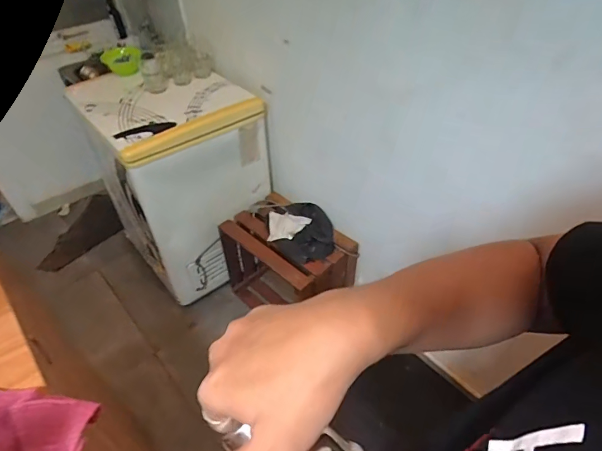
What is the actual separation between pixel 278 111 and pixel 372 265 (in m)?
0.82

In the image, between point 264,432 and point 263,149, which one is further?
point 263,149

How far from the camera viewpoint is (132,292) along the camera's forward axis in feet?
5.85

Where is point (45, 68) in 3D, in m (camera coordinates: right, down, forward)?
(-1.309, -0.805, 2.017)

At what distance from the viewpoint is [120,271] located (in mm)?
1923

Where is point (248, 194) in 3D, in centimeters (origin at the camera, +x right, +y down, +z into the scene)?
(-21.9, -12.9, 163.3)

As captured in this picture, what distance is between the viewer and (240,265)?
5.673ft

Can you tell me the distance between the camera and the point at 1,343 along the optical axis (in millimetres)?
508

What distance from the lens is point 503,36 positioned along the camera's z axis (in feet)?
2.51

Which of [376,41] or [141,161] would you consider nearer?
[376,41]

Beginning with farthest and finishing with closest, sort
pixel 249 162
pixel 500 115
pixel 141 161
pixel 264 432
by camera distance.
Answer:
1. pixel 249 162
2. pixel 141 161
3. pixel 500 115
4. pixel 264 432

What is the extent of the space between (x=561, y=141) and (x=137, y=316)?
1.64m

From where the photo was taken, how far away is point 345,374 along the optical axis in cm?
21.4

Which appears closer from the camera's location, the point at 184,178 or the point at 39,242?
the point at 184,178

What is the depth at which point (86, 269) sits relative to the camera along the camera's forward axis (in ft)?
6.62

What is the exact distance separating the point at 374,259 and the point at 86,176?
1.76 metres

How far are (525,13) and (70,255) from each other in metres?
2.18

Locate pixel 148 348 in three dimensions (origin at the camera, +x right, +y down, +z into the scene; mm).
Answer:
(-611, 491, 1575)

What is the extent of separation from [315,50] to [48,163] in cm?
173.1

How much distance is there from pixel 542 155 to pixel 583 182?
168 millimetres

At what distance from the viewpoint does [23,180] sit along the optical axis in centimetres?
220.9

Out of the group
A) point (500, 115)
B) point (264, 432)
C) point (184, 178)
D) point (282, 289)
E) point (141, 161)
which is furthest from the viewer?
point (282, 289)

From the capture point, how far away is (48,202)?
2.31 metres
